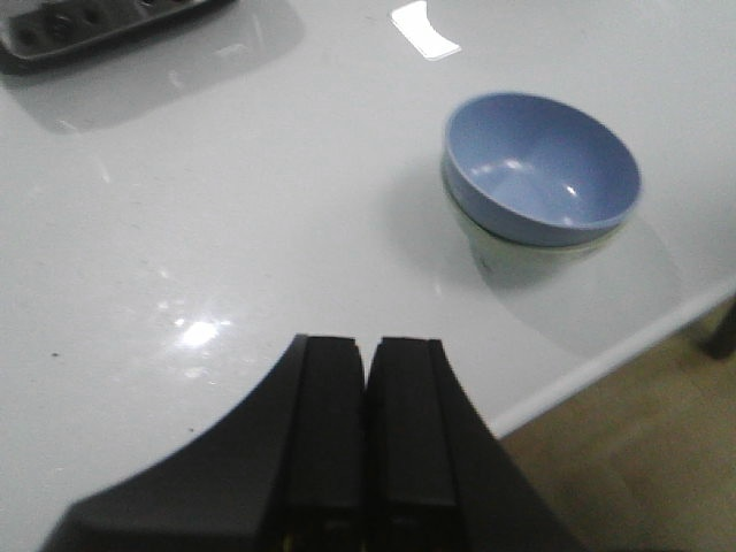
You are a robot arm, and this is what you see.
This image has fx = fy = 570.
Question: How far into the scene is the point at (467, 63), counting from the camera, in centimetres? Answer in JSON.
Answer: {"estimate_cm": 54.7}

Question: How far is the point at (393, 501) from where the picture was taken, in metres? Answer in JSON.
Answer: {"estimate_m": 0.072}

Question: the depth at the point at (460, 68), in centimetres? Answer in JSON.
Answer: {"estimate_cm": 54.4}

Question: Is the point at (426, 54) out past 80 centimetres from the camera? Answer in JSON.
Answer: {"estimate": false}

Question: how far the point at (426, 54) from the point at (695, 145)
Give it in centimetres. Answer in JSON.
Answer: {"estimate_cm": 25.3}

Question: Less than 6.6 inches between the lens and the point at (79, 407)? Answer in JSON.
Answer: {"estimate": false}

